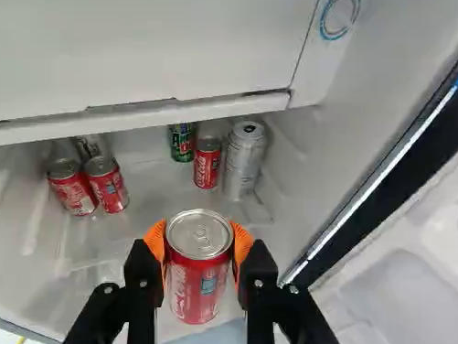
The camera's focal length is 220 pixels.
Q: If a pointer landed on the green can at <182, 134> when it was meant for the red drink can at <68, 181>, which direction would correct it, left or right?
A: Left
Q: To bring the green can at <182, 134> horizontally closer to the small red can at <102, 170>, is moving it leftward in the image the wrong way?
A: No
